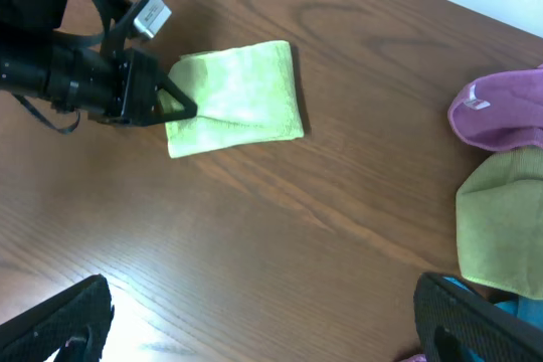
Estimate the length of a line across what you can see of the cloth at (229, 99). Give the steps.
Physical span ≈ 11.5 cm
Edge pixels: (222, 51), (236, 144)
Span in pixels = √((236 − 222)² + (144 − 51)²) = 94 px
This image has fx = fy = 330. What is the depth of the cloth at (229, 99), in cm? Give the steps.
Depth = focal length × physical span ÷ span in pixels = 330 × 11.5 ÷ 94 = 40.4 cm
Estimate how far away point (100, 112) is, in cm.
31.0
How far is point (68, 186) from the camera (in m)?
0.378
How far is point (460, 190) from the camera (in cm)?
37.3
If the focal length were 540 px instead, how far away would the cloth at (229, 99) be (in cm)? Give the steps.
Depth = focal length × physical span ÷ span in pixels = 540 × 11.5 ÷ 94 = 66.1 cm
